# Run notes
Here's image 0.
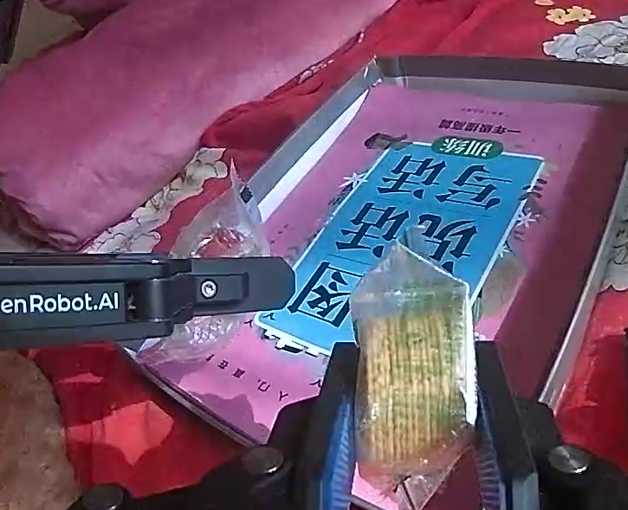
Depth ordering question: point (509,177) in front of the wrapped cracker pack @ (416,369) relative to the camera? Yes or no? no
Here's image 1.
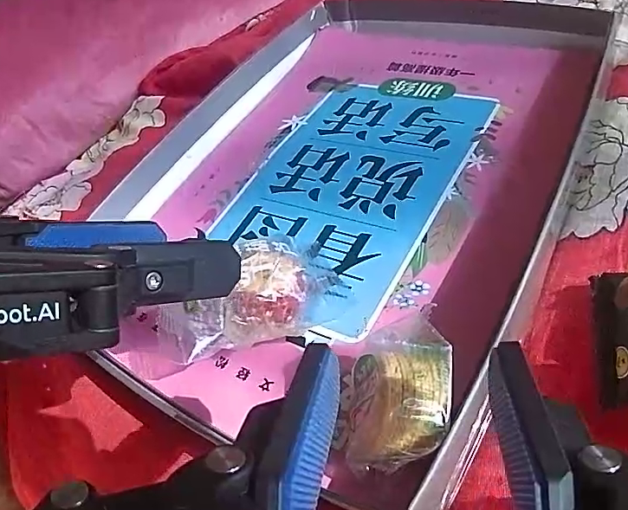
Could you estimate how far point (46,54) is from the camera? approximately 386 mm
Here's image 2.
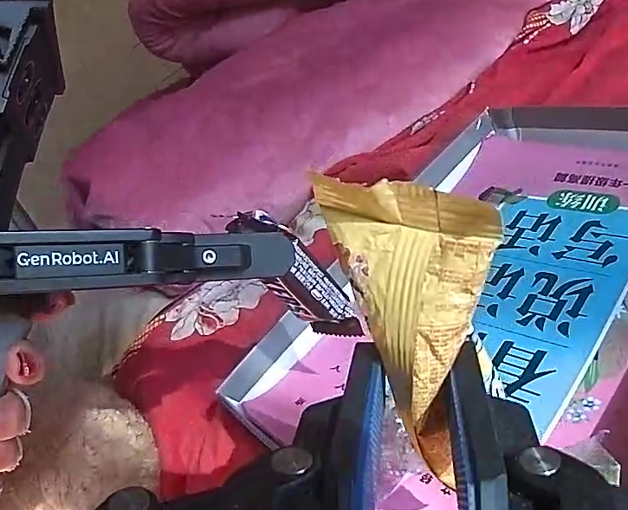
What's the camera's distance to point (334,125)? approximately 485 mm
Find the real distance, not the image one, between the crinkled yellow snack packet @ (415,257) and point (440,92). approximately 457 mm
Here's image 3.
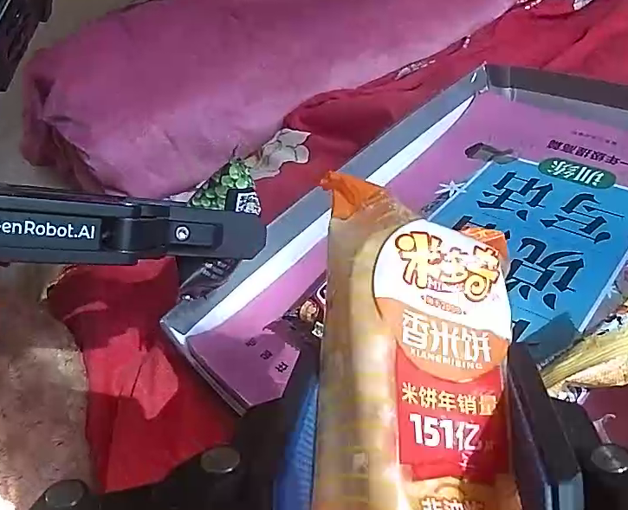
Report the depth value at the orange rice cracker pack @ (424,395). approximately 101 mm
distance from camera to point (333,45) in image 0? approximately 521 mm
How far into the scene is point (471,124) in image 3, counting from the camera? approximately 363 mm
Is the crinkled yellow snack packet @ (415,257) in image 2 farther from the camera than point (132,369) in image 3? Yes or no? no
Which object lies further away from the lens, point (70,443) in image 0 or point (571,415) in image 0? point (70,443) in image 0
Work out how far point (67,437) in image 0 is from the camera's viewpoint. approximately 309 mm
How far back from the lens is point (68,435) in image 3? approximately 269 mm
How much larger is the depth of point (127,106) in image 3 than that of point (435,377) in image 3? approximately 303 mm
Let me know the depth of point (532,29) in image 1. approximately 296 mm
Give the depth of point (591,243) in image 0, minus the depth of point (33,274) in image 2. 95 mm
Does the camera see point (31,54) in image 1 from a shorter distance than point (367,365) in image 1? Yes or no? no
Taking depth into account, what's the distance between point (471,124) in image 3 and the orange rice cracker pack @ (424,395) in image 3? approximately 303 mm
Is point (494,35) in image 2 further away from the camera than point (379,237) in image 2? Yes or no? yes
